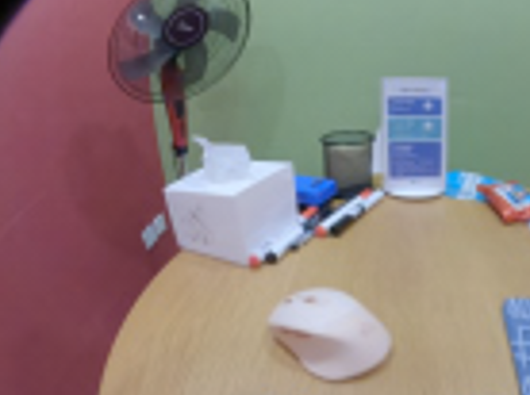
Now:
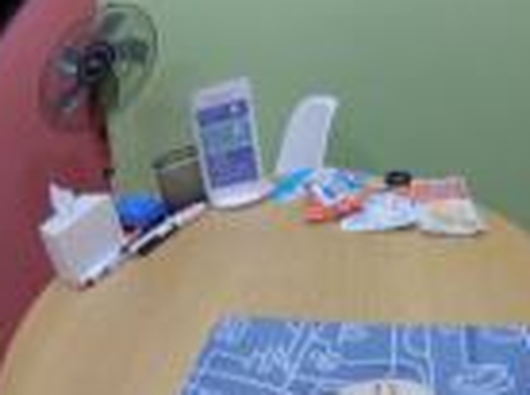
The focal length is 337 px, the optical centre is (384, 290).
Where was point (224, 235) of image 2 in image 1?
[430, 225]
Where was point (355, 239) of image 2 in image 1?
out of view
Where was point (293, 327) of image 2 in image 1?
out of view
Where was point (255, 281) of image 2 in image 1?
[502, 269]
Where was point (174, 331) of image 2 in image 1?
[457, 311]
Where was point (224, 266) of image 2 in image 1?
[458, 254]
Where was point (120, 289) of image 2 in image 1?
[334, 268]
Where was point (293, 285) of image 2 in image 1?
out of view
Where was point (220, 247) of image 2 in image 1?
[437, 235]
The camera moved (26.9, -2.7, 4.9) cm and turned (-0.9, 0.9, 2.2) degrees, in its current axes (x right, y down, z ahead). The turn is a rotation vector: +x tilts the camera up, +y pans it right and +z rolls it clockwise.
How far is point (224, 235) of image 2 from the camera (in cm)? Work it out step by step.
In image 1: (430, 225)
Lens distortion: too large to triangulate
Depth ~ 41.5 cm
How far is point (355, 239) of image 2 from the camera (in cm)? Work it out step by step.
In image 1: out of view, so can't triangulate
Depth ~ 40.1 cm
